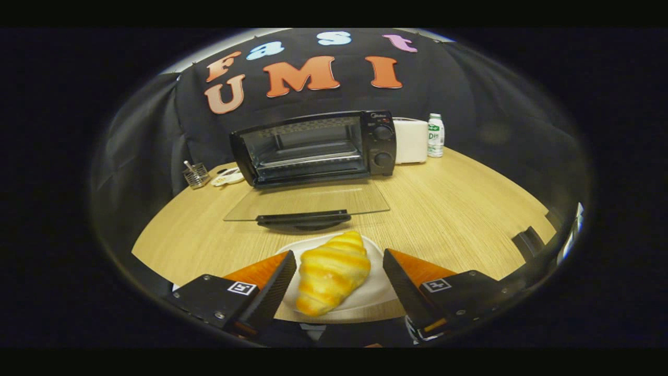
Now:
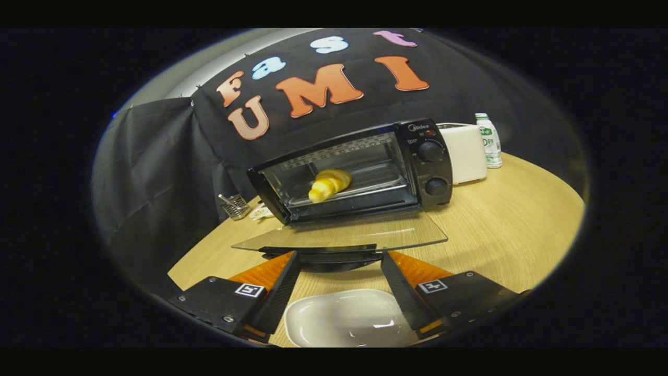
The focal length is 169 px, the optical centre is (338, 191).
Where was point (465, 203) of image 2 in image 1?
[405, 177]
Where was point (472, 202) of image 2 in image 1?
[411, 177]
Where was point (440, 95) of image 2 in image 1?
[408, 95]
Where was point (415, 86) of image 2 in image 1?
[388, 85]
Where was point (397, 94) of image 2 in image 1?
[369, 89]
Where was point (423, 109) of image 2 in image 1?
[387, 104]
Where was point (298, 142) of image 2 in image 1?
[267, 119]
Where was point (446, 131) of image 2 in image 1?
[399, 122]
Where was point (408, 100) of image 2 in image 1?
[377, 95]
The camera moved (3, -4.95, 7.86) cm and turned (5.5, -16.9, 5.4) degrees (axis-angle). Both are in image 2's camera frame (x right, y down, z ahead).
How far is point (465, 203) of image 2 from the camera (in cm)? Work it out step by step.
Match in image 1: (405, 177)
Lens distortion: too large to triangulate
Estimated depth ≈ 25.8 cm
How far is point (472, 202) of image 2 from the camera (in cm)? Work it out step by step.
Match in image 1: (411, 177)
Lens distortion: too large to triangulate
Estimated depth ≈ 24.9 cm
